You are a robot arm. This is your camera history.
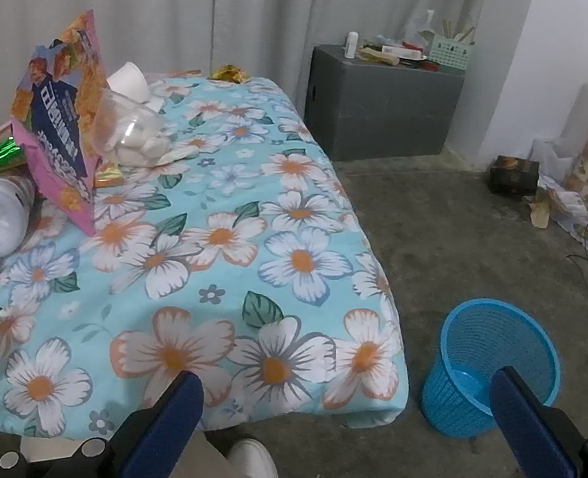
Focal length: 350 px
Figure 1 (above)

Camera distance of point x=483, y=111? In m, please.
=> 1.293 metres
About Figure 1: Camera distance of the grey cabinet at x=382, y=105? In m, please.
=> 1.230 metres
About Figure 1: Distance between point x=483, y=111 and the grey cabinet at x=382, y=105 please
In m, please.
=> 0.484 metres
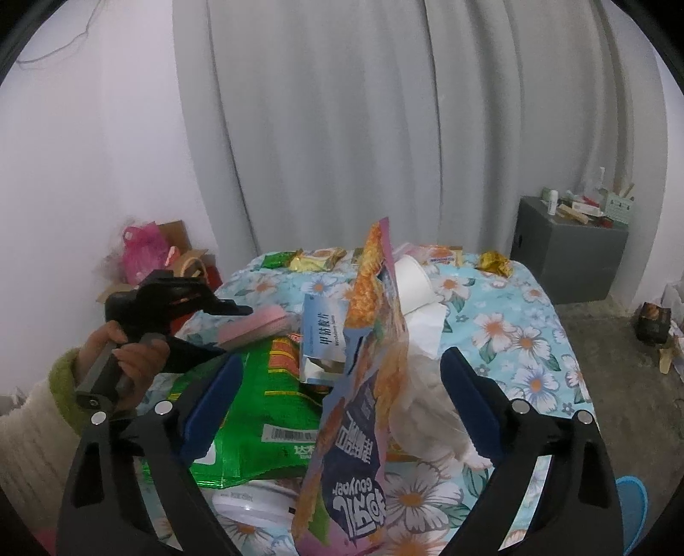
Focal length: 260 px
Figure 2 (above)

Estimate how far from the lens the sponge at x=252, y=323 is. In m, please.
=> 0.266 metres
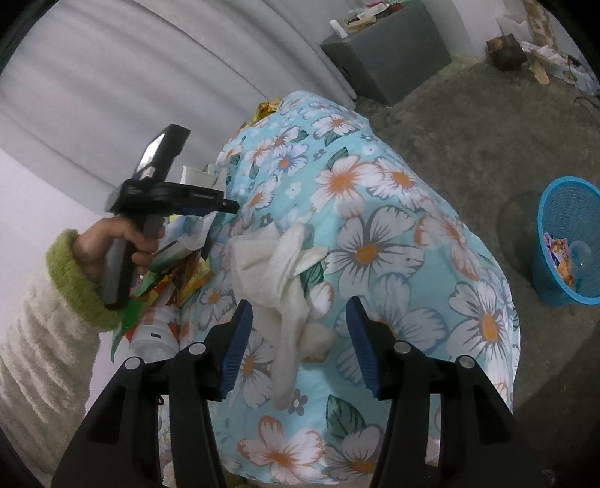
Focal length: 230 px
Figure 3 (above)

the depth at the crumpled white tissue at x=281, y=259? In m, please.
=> 0.166 metres
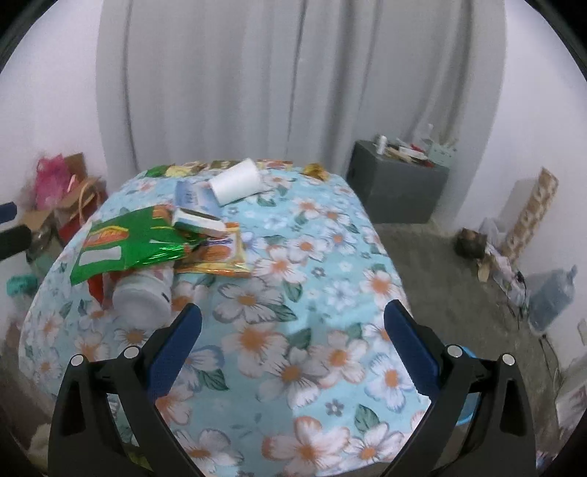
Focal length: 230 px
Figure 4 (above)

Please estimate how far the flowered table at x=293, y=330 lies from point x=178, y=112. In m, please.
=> 1.174 metres
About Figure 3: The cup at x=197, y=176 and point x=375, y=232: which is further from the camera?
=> the cup at x=197, y=176
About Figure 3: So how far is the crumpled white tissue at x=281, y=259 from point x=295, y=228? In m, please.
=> 0.030 metres
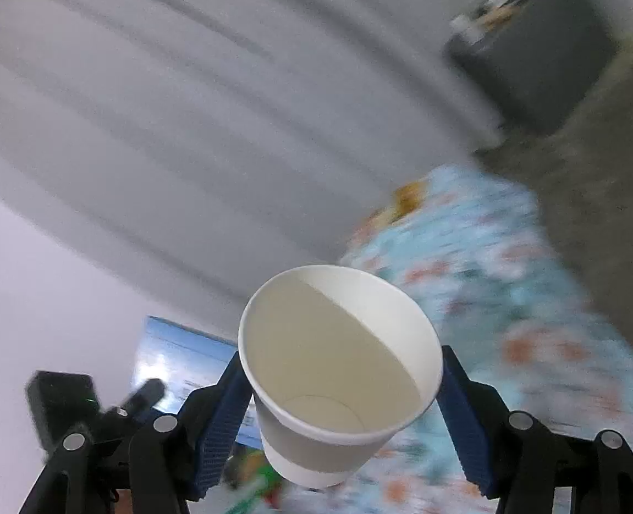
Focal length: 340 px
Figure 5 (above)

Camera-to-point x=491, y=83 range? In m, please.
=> 0.926 metres
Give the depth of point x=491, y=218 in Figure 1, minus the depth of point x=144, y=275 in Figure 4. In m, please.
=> 0.984 metres
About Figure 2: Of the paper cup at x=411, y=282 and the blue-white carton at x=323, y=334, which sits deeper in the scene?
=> the paper cup
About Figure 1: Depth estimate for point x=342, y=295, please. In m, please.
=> 0.232 metres
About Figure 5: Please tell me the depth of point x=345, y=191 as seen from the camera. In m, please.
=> 1.249 metres
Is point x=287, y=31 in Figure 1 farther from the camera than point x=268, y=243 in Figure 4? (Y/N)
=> Y
